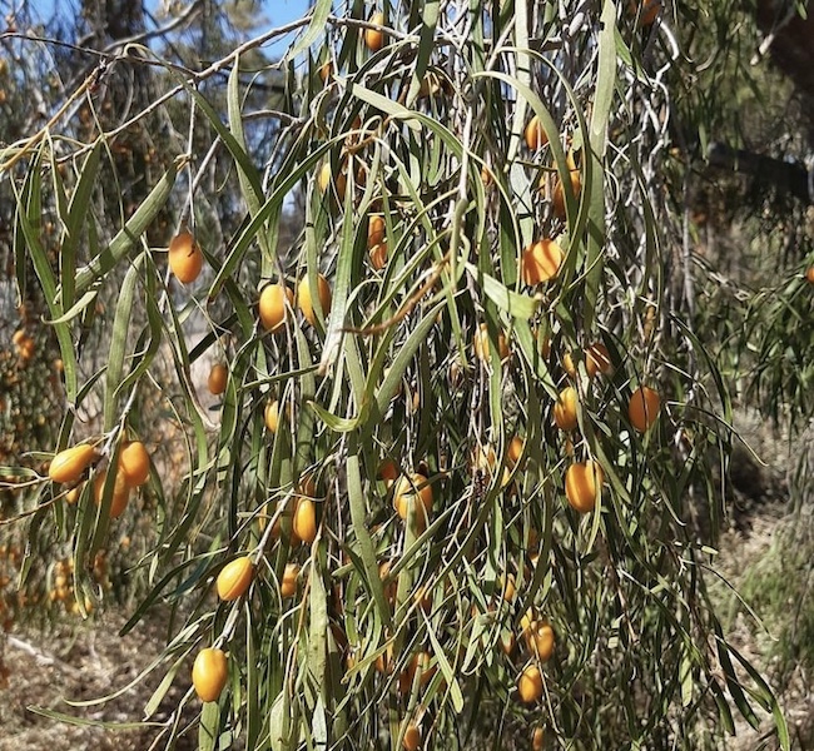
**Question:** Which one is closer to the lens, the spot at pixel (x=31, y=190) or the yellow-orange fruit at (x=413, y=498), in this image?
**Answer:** spot at pixel (x=31, y=190)

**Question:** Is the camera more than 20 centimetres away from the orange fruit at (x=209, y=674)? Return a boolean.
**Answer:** True

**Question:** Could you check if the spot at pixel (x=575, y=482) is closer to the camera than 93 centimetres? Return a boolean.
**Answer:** True

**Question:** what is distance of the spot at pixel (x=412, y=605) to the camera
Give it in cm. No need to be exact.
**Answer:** 41

